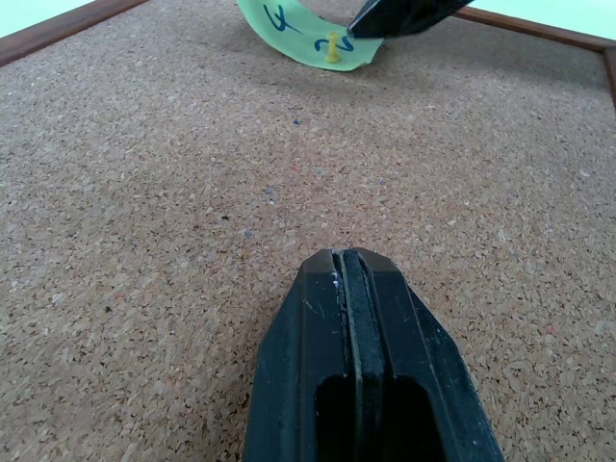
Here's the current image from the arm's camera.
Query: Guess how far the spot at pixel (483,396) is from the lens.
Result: The depth is 8.9 cm.
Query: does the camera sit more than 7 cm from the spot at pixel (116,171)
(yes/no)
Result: Yes.
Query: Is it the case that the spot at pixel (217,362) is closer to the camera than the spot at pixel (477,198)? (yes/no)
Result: Yes.
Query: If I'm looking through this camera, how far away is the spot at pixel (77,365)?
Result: It's 8.6 cm away.
